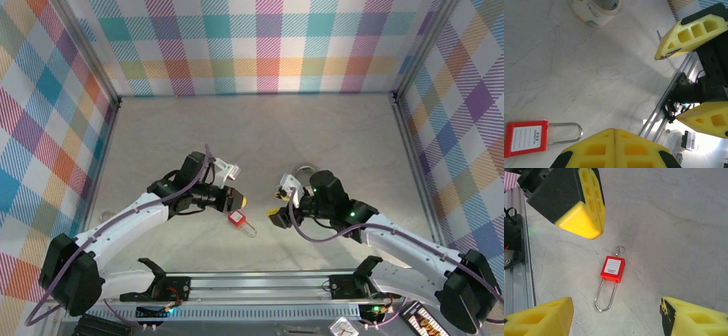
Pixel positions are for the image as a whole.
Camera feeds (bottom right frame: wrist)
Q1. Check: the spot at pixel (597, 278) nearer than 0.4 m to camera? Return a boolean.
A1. true

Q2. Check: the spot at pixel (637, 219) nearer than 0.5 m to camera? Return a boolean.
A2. true

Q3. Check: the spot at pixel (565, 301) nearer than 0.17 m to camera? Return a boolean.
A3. true

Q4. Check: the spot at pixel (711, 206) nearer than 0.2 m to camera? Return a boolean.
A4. false

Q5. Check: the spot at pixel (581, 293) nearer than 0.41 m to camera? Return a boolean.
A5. true

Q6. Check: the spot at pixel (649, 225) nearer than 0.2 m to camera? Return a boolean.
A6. false

